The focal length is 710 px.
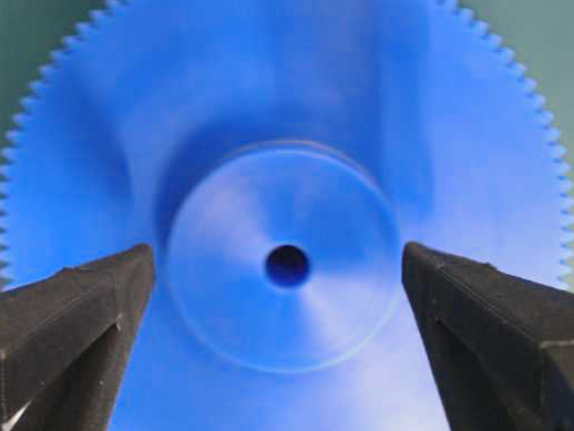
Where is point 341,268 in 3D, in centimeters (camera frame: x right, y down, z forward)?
(1.6, 1.5, 20.0)

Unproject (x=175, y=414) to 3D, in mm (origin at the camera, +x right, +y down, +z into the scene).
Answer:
(-34, 62, 218)

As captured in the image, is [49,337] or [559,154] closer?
[49,337]

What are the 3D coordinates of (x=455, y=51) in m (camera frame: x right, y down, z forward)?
(0.047, -0.046, 0.197)

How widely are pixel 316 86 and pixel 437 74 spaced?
1.34 inches

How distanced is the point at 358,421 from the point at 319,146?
8.6cm

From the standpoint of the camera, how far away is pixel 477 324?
0.385 ft

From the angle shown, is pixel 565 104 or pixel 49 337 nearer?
pixel 49 337

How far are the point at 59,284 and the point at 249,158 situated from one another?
3.06 inches

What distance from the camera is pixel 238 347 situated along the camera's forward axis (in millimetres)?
203

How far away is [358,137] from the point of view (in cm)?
20.2

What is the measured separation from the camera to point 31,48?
0.682ft

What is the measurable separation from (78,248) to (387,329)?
9.5 cm

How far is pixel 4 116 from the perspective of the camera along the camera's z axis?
214 millimetres

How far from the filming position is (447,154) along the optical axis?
0.669 feet

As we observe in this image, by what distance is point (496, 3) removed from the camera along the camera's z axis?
0.672 ft

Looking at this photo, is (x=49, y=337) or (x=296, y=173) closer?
(x=49, y=337)

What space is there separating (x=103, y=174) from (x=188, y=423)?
3.19 inches

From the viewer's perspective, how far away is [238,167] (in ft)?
0.64

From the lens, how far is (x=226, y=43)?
0.640 ft
